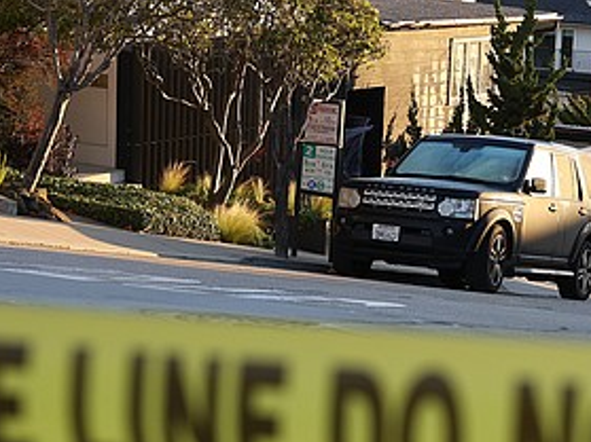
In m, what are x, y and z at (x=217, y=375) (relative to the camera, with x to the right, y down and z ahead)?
(-0.22, 0.44, 5.07)

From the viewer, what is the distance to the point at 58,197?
948 inches

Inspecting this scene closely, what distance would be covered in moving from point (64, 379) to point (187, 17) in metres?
19.0

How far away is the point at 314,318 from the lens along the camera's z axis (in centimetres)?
1198

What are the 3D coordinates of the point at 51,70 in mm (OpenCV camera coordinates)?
(-3684, -2286, 27846)

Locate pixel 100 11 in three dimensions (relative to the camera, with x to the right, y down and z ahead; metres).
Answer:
(-2.48, -2.69, 23.40)

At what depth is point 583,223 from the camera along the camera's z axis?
20516 millimetres

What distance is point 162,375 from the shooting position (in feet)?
16.7

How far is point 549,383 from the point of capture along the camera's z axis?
15.8 ft

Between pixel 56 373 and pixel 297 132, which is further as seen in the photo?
pixel 297 132

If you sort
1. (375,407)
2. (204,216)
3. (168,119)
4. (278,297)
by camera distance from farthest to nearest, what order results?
1. (168,119)
2. (204,216)
3. (278,297)
4. (375,407)

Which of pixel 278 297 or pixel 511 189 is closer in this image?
pixel 278 297

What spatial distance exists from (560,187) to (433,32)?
67.0 feet

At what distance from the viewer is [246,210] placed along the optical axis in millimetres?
27535

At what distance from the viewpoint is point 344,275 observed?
65.8ft

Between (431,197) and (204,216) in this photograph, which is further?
(204,216)

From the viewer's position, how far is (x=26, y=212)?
23.0 meters

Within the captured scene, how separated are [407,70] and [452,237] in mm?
20758

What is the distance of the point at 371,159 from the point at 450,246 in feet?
63.2

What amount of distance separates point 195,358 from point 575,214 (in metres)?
15.5

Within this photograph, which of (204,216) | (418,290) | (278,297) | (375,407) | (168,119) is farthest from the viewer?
(168,119)

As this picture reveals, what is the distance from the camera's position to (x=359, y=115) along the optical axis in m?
38.0

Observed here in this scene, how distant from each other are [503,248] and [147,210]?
6.30 m
